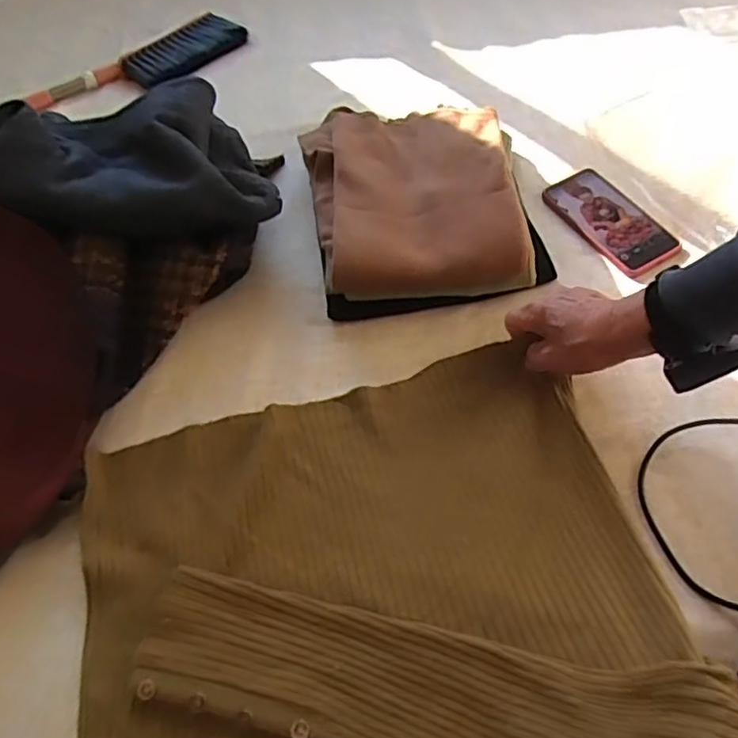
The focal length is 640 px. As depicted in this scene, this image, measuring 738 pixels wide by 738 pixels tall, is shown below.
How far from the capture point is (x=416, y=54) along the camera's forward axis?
3.182 feet

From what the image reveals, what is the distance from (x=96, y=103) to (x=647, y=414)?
85.8 centimetres

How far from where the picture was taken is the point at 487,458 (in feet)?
1.825

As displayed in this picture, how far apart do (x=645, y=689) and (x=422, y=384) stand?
0.307 m

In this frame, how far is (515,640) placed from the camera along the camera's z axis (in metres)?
0.449

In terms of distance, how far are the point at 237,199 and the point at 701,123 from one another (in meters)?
0.700

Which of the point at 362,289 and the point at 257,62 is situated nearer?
the point at 362,289

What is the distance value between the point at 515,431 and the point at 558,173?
1.301 ft

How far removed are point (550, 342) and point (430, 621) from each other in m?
0.242

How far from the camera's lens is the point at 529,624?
0.456 m

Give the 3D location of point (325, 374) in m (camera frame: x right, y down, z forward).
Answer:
(-0.041, 0.005, 0.633)

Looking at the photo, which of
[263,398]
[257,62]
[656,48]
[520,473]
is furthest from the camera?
[257,62]

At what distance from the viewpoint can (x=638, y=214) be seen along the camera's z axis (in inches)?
27.18

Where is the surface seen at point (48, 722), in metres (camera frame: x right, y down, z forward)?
(-0.215, 0.239, 0.467)

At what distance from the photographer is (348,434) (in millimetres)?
581

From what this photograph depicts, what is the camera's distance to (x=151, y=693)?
45.2 centimetres

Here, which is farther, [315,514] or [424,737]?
[315,514]

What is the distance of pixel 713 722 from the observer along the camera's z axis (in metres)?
0.325

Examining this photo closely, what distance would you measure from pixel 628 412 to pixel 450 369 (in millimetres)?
168

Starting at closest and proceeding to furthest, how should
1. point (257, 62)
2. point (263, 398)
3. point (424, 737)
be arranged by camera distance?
point (424, 737) < point (263, 398) < point (257, 62)

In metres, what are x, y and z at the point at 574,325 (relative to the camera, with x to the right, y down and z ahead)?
(0.172, -0.037, 0.518)

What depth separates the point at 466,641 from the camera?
1.476 feet

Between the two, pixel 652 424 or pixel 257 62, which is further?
pixel 257 62
